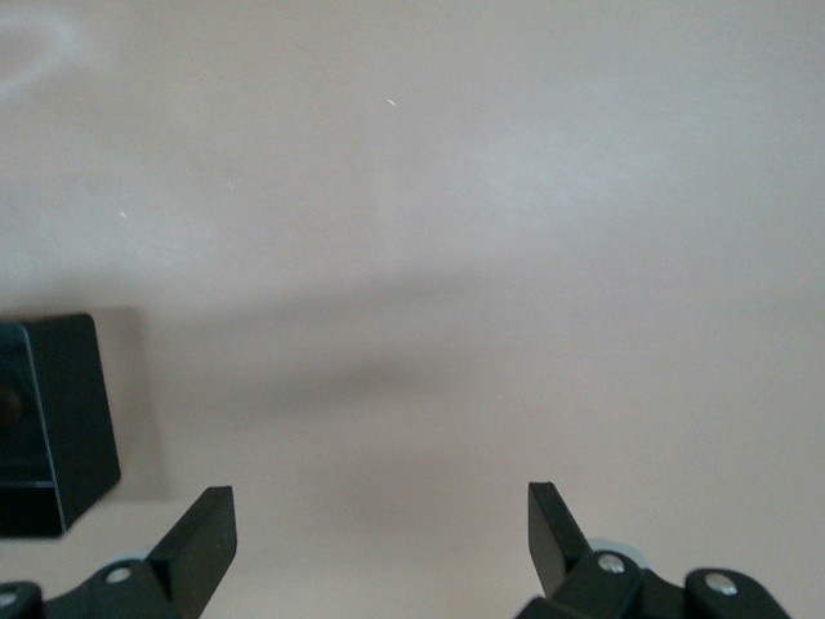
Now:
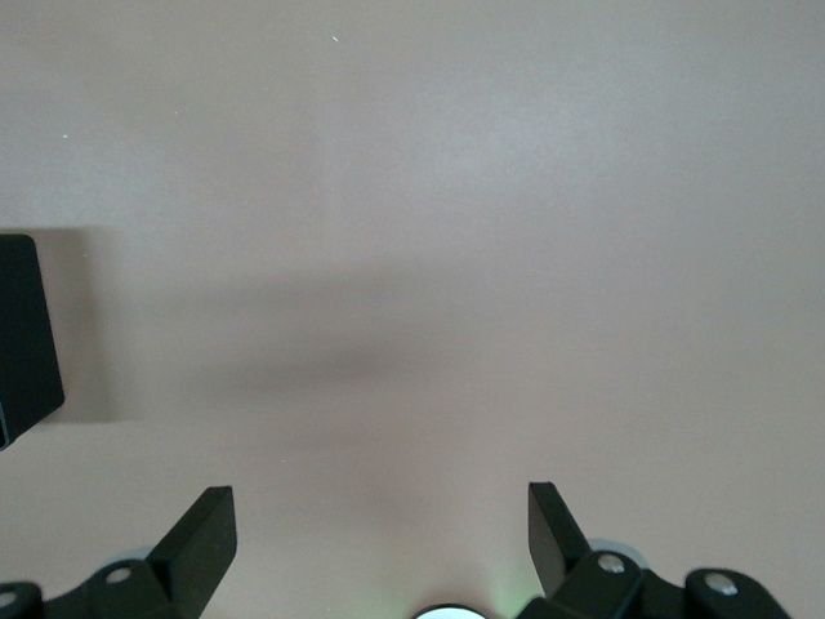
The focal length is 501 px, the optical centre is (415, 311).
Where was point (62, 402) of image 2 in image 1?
[119, 479]
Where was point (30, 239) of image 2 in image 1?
[89, 317]
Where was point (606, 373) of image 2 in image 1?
[704, 449]
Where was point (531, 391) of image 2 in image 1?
[617, 469]
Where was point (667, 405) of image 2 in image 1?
[779, 486]
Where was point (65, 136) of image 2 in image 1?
[123, 214]
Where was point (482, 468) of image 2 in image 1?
hidden
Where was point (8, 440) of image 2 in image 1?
[64, 525]
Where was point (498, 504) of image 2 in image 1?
hidden
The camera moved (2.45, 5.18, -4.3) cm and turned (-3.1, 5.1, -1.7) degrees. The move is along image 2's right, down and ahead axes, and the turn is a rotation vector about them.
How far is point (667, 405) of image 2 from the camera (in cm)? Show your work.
Same point in image 1: (779, 486)
Lens distortion: small
With the camera's turn undone = (779, 486) rotated by (3.1, -5.1, 1.7) degrees = (705, 456)
Parallax in y = 456 - 405 = 51 px
Pixels from centre = 456 - 311 = 145 px
Depth = (focal length * move down - pixels from centre * move ahead) / parallax = (501 * 5.18 - 145 * (-4.3)) / 51 = (2595.18 - (-623.5)) / 51 = 3218.68 / 51 = 63.1 cm
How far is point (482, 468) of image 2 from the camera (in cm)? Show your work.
Same point in image 1: hidden, so can't triangulate
Depth ~ 65.2 cm
